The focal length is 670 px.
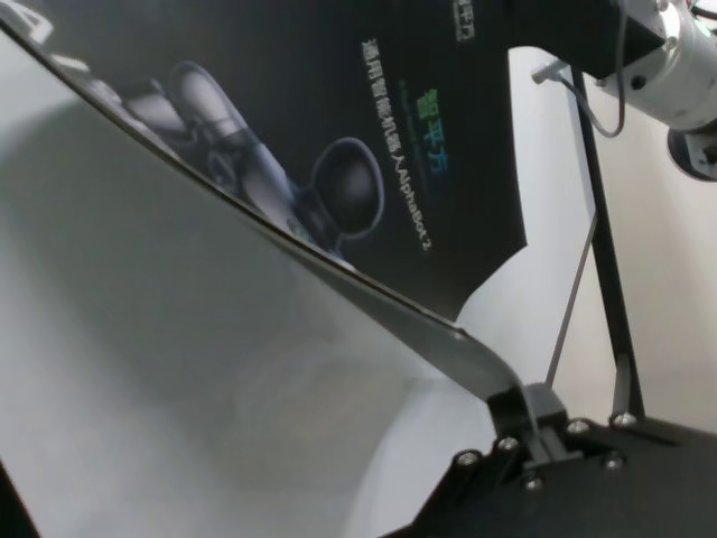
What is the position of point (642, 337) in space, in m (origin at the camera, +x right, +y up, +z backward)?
(0.634, -0.129, -1.559)

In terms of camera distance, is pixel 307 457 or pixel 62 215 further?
pixel 307 457

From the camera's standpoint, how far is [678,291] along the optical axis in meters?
1.493

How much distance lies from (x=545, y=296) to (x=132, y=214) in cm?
70.9

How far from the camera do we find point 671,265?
1.479m

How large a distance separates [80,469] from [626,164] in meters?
1.403

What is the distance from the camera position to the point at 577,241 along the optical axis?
117.5 centimetres

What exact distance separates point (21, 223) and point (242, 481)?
14.6cm

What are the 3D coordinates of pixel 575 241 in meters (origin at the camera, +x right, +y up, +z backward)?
(0.356, 0.068, -1.153)

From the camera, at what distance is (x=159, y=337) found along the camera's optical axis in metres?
0.275

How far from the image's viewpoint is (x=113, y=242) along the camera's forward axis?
0.262 m

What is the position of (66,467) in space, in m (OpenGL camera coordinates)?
(-0.100, -0.062, -0.228)

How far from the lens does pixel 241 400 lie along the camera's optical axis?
31.3 centimetres

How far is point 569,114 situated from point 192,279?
1140 mm

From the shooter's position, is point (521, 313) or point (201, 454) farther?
point (521, 313)

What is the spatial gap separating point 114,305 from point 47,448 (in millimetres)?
58

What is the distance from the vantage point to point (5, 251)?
222mm

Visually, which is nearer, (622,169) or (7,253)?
(7,253)

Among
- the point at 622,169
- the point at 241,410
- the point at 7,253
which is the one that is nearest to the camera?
the point at 7,253

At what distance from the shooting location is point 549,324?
2.908 feet

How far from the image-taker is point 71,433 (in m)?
0.233

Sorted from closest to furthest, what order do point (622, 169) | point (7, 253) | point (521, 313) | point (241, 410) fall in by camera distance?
1. point (7, 253)
2. point (241, 410)
3. point (521, 313)
4. point (622, 169)

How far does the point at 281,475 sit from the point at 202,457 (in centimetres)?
5.6
